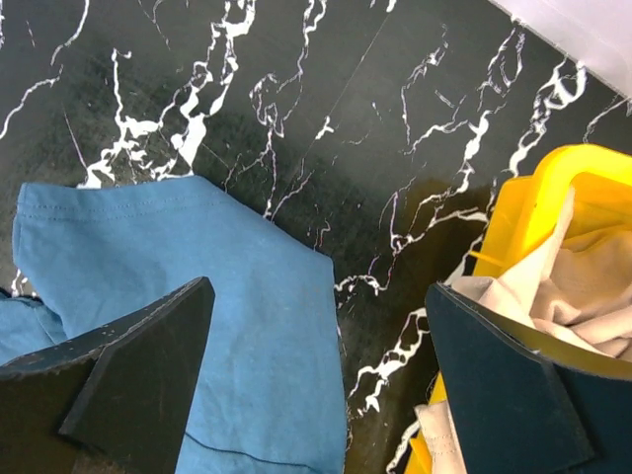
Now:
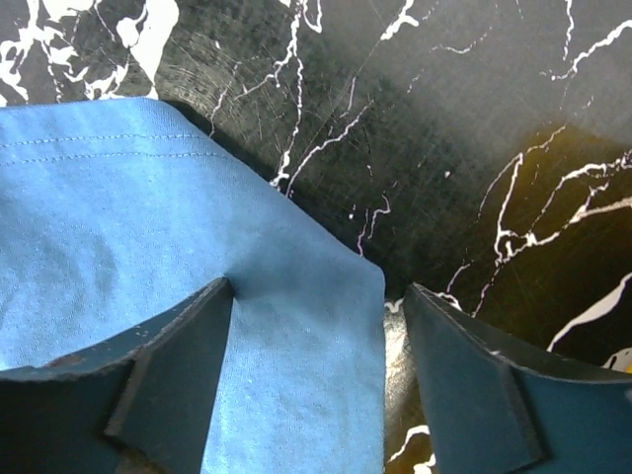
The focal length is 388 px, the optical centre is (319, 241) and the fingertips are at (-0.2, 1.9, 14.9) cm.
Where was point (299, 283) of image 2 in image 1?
[281, 276]
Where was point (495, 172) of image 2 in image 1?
[384, 203]
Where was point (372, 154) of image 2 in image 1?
[317, 198]
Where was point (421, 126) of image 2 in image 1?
[341, 181]
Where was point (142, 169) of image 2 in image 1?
[186, 216]
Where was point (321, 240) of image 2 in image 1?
[292, 248]
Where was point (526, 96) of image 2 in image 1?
[393, 163]
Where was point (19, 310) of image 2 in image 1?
[108, 309]
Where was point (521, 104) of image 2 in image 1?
[391, 167]
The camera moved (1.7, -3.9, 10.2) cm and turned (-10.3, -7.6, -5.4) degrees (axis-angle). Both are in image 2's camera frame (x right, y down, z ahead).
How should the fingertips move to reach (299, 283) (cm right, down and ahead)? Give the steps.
In image 1: (281, 276)
Lens distortion: small
Corrected for the turn = (281, 276) rotated by (10.3, 7.6, 5.4) degrees = (333, 205)
Disparity in y = 205 - 283 = -78 px
Pixels from centre = 205 - 241 = -36 px
Depth = (focal length × move down - pixels from centre × move ahead) / disparity = (388 × (-3.9) - (-36) × 10.2) / (-78) = (-1513.2 - (-367.2)) / (-78) = -1146 / (-78) = 14.7 cm
Right of the camera = (x - centre x) × depth / focal length = (299 - 319) × 14.7 / 388 = -0.8 cm
Down from the camera = (y - centre y) × depth / focal length = (283 - 241) × 14.7 / 388 = 1.6 cm
From the fingertips = (right, down, depth) - fingertips = (-0.8, 1.6, 14.7) - (-0.2, 1.9, 14.9) = (-0.6, -0.3, -0.2) cm
Between the fingers? yes
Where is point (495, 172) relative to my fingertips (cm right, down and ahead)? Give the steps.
In image 1: (384, 203)
Lens distortion: small
Corrected for the turn = (384, 203) rotated by (10.3, 7.6, 5.4) degrees = (449, 137)
Disparity in x = 449 - 495 = -46 px
Pixels from centre = 449 - 319 = 130 px
Depth = (focal length × move right - pixels from centre × move ahead) / disparity = (388 × 1.7 - 130 × 10.2) / (-46) = (659.6 - 1326) / (-46) = -666.4 / (-46) = 14.5 cm
Right of the camera = (x - centre x) × depth / focal length = (495 - 319) × 14.5 / 388 = 6.6 cm
Down from the camera = (y - centre y) × depth / focal length = (172 - 241) × 14.5 / 388 = -2.6 cm
From the fingertips = (right, down, depth) - fingertips = (6.6, -2.6, 14.5) - (-0.2, 1.9, 14.9) = (6.8, -4.5, -0.4) cm
Between the fingers? no
